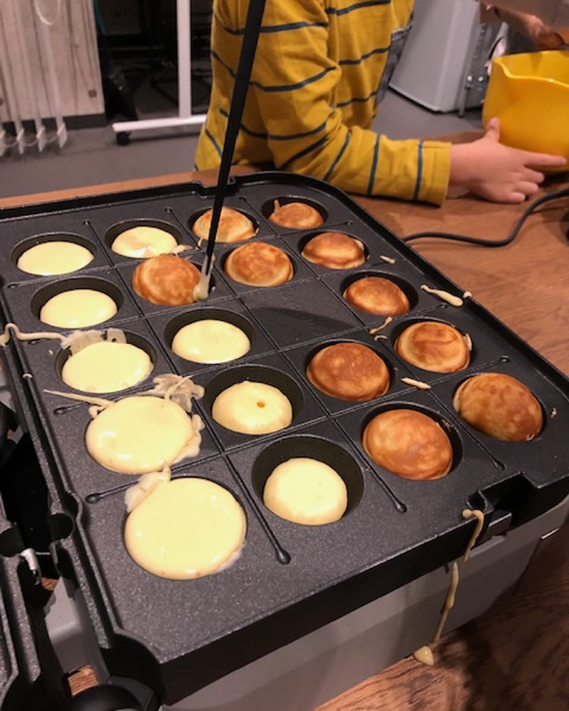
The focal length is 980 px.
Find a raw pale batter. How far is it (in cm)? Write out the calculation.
Pixel: (185, 530)
Opposite edges: (124, 542), (244, 517)
Span in pixels = √((244 − 124)² + (542 − 517)²) = 123 px
True span ≈ 4.6 cm
Distance from the camera = focal length × true span ÷ span in pixels = 980 × 4.6 ÷ 123 = 36.7 cm
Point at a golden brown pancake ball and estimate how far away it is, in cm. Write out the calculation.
Pixel: (499, 407)
Opposite edges: (456, 388), (542, 426)
Span in pixels = √((542 − 456)² + (426 − 388)²) = 94 px
True span ≈ 4.0 cm
Distance from the camera = focal length × true span ÷ span in pixels = 980 × 4.0 ÷ 94 = 41.7 cm
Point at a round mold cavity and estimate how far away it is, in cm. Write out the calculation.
Pixel: (208, 479)
Opposite edges: (121, 532), (247, 517)
Span in pixels = √((247 − 121)² + (532 − 517)²) = 127 px
True span ≈ 4.9 cm
Distance from the camera = focal length × true span ÷ span in pixels = 980 × 4.9 ÷ 127 = 37.8 cm
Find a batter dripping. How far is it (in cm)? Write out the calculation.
Pixel: (451, 592)
Opposite edges: (423, 663), (480, 511)
Span in pixels = √((480 − 423)² + (663 − 511)²) = 162 px
True span ≈ 6.4 cm
Distance from the camera = focal length × true span ÷ span in pixels = 980 × 6.4 ÷ 162 = 38.7 cm
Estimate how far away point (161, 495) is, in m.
0.375
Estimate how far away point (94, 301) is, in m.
0.476
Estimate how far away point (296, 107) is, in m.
0.583
